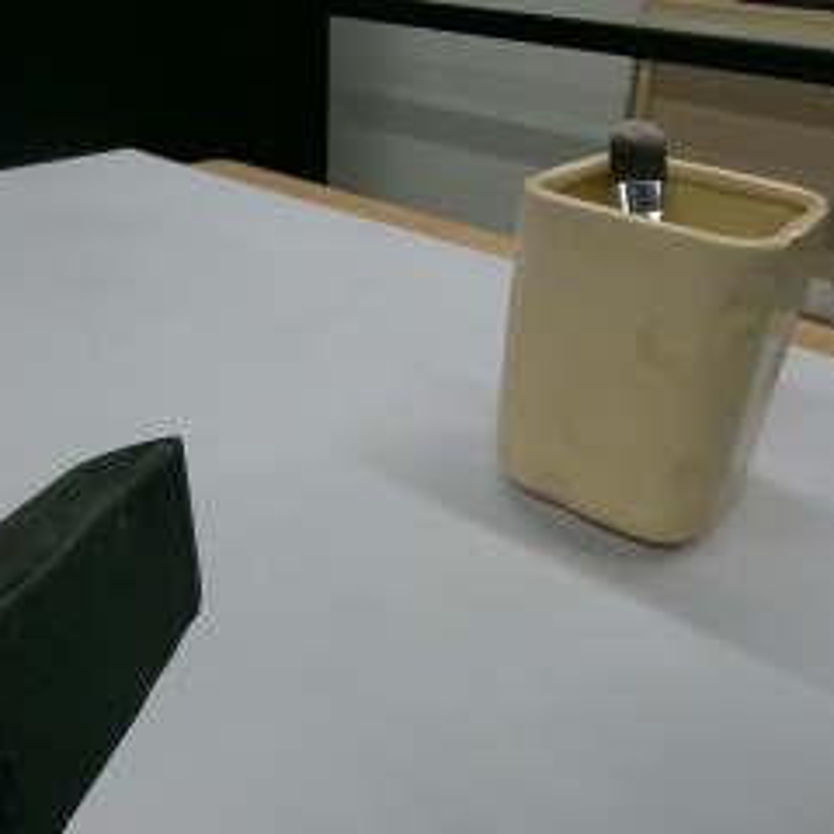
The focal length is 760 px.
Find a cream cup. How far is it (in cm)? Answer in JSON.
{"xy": [651, 349], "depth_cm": 21.4}
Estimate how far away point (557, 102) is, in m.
1.504
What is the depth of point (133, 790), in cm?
16.7
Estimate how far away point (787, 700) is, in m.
0.201
